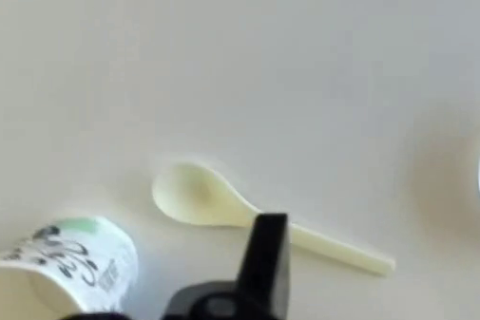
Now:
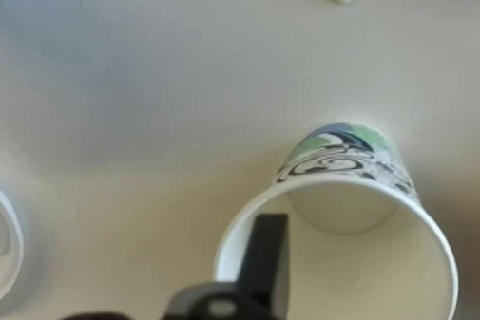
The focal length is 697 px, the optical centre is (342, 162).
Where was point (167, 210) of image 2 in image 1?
out of view
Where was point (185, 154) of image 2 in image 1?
out of view
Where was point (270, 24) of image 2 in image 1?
[329, 299]
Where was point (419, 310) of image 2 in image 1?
out of view
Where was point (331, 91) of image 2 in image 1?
out of view
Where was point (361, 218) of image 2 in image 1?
out of view
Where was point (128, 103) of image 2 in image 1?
out of view
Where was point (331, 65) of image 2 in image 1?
out of view
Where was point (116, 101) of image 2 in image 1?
out of view
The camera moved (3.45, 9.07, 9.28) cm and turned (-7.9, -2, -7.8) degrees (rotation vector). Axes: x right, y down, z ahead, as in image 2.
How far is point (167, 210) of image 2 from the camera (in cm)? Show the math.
Match in image 1: out of view, so can't triangulate
Depth by eye ≈ 37.3 cm
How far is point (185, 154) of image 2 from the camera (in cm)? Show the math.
Match in image 1: out of view, so can't triangulate
Depth by eye ≈ 36.1 cm
